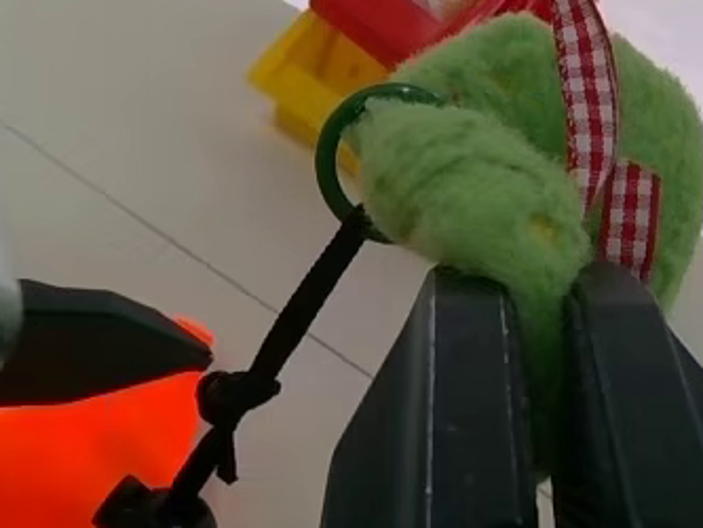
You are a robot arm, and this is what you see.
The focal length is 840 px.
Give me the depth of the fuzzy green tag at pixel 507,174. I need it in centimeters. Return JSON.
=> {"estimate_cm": 8.9}
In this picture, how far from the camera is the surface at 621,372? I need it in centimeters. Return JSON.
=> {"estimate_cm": 6.9}
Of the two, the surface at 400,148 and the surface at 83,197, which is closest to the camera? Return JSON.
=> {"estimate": "surface at 400,148"}
